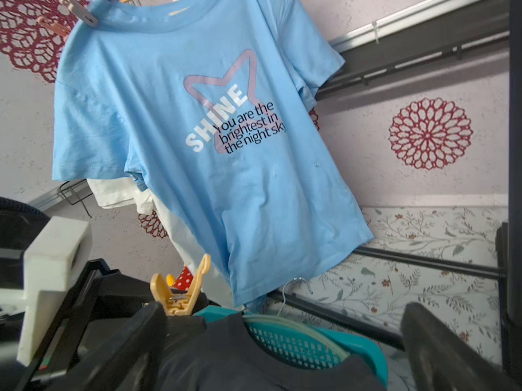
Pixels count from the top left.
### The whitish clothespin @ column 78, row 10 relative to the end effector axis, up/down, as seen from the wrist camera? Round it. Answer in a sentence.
In the eye-in-hand camera, the up/down gap between the gripper's aim and the whitish clothespin @ column 78, row 10 is 5 inches up.

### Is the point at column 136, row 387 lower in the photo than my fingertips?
Yes.

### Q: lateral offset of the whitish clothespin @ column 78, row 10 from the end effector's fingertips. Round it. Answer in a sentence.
With respect to the gripper tips, the lateral displacement of the whitish clothespin @ column 78, row 10 is 11 inches left.

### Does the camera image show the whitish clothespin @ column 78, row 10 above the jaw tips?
Yes.

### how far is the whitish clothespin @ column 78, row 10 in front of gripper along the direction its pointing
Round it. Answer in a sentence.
The approach-axis offset between the TCP and the whitish clothespin @ column 78, row 10 is 13 inches.

